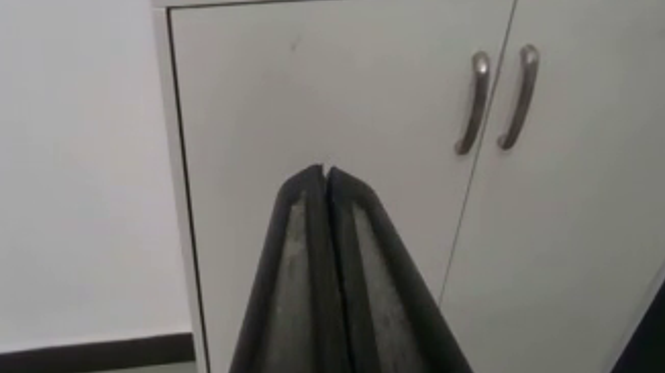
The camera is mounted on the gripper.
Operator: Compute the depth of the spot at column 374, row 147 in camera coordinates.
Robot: roughly 51.7 cm
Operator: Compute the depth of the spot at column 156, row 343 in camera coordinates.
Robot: roughly 99.7 cm
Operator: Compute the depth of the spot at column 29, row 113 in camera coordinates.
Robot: roughly 72.2 cm
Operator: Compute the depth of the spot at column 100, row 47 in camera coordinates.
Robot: roughly 69.6 cm
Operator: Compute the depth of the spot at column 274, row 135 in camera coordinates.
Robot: roughly 48.3 cm
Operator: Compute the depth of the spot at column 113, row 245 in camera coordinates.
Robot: roughly 86.6 cm
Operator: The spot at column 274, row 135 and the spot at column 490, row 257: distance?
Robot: roughly 26.7 cm
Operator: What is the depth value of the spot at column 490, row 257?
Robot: roughly 64.0 cm
